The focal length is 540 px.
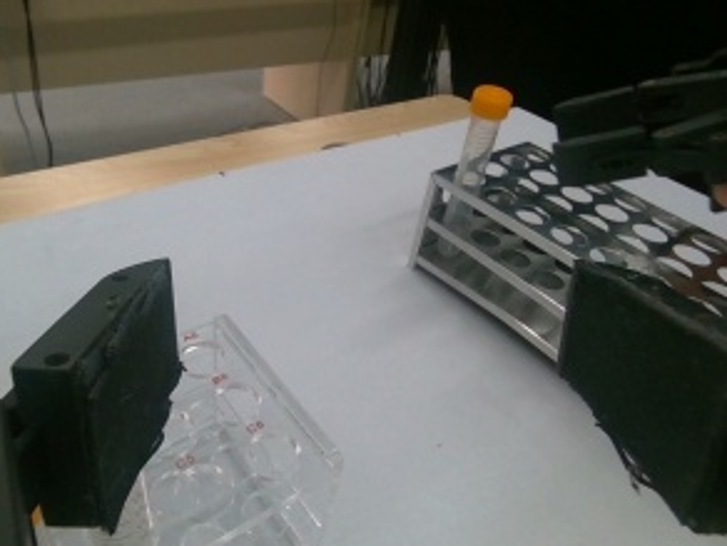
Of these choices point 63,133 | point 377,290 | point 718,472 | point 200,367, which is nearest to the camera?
point 718,472

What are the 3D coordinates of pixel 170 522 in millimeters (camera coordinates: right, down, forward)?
(-55, 71, 148)

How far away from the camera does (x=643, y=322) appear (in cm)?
8.4

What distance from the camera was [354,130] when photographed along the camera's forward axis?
1.962ft

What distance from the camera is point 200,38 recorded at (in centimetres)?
150.8

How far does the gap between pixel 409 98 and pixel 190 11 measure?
65.9 centimetres

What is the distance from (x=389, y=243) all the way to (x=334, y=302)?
0.269 feet

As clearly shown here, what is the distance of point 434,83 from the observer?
1615 mm

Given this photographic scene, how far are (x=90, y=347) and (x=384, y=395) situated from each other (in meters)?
0.233

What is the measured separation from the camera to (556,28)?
1.279 metres

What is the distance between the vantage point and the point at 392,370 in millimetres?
302

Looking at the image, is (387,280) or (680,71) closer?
(680,71)

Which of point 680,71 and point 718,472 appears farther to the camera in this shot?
point 680,71

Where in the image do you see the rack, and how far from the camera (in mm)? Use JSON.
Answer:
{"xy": [558, 248], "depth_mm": 291}

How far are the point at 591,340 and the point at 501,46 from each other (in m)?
1.488

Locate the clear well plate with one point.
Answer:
(240, 464)

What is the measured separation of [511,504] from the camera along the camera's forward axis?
25.0cm

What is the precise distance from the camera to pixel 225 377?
18.8cm

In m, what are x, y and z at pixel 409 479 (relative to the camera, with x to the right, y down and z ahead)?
(0.021, 0.095, 0.250)
